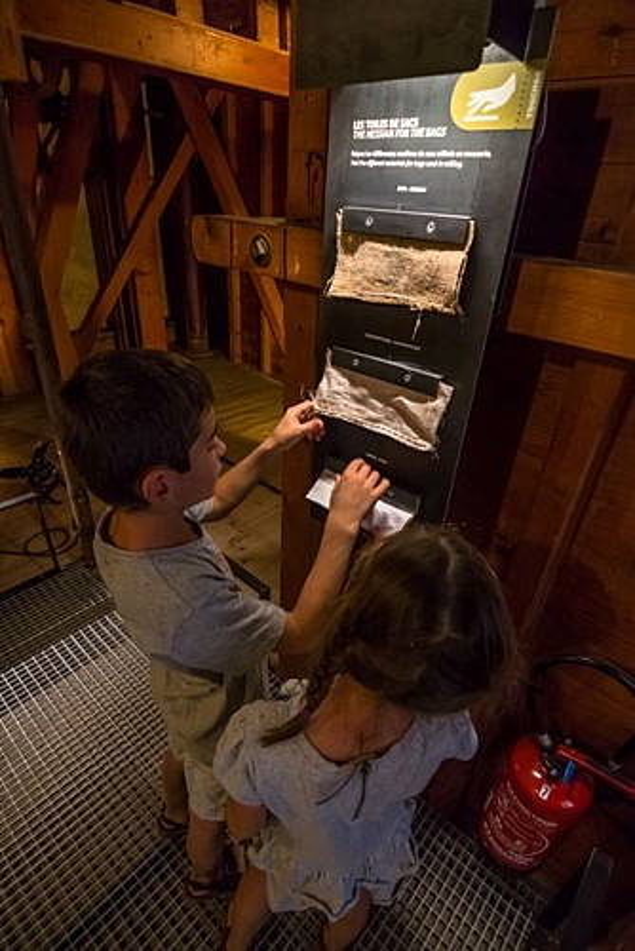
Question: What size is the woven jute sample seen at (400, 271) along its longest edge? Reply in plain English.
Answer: The estimate for the length of the woven jute sample seen at (400, 271) is 217 mm.

